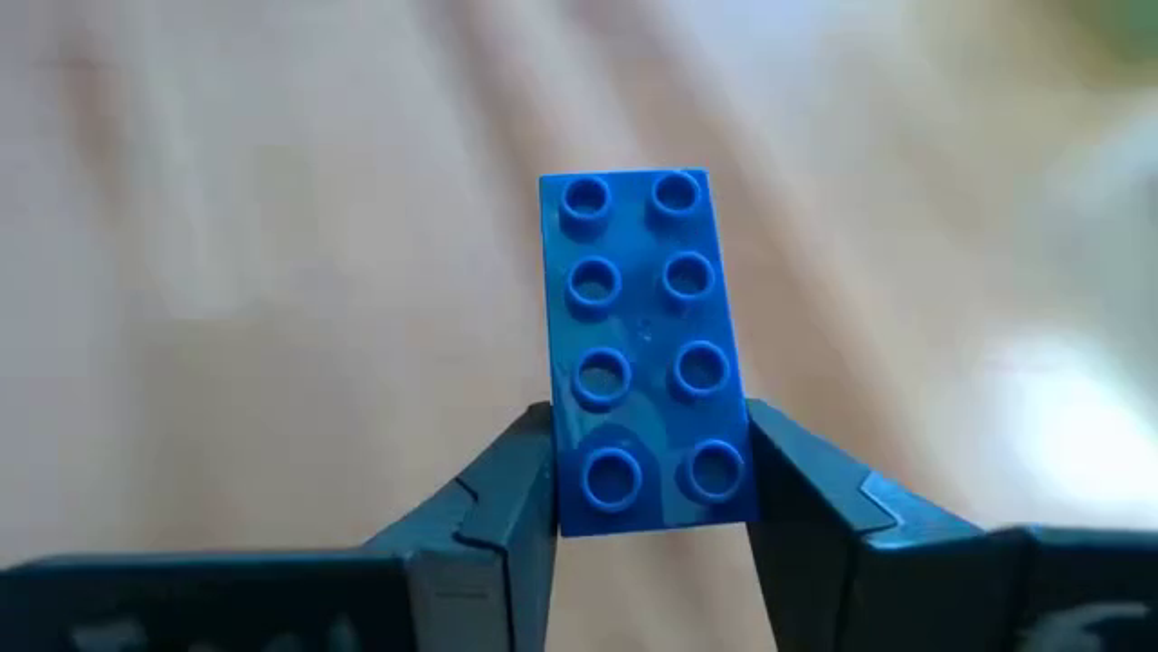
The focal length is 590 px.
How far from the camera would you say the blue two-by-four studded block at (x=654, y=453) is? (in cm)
About 8.6 centimetres.
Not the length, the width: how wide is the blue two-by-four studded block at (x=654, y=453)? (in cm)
Close to 2.9 centimetres.
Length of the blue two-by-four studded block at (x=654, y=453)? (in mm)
59 millimetres or so.
